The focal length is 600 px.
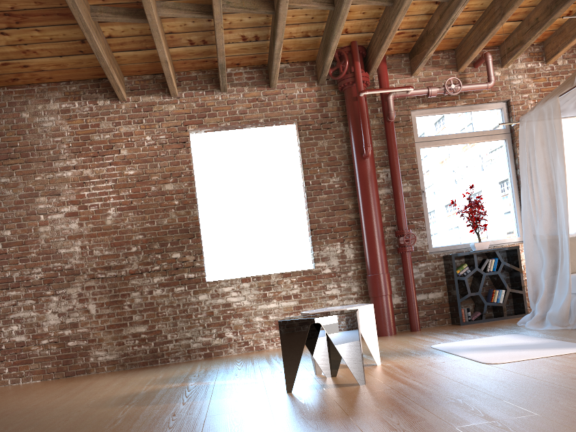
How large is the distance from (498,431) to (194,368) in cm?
418

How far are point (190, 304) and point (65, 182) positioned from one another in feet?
6.55

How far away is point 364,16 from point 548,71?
9.13 ft

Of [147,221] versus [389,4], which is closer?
[389,4]

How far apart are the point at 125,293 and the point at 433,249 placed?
12.2 feet

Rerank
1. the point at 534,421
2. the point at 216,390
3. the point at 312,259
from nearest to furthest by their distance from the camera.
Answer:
1. the point at 534,421
2. the point at 216,390
3. the point at 312,259

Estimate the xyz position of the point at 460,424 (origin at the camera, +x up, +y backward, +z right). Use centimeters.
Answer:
(-93, -260, 77)

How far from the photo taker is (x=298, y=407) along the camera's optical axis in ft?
11.3

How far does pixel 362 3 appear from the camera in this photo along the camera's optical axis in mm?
6010

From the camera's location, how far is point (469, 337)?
18.7ft

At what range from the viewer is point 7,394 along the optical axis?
19.3ft

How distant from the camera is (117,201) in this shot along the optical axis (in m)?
7.06

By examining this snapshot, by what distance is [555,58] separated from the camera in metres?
7.55

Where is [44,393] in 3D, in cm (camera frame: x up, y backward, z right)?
(-167, -564, -229)

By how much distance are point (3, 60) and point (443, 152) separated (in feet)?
16.6

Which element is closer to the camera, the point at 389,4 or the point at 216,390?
the point at 216,390

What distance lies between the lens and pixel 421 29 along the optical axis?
697cm

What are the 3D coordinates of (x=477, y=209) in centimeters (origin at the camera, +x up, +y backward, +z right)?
(8, -708, 225)

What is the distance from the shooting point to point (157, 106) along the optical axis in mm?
7243

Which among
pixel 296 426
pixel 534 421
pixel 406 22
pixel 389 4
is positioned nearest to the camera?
pixel 534 421

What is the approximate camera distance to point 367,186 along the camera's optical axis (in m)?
7.01

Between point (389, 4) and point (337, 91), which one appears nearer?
point (389, 4)

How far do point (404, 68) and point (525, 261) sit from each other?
9.51 ft
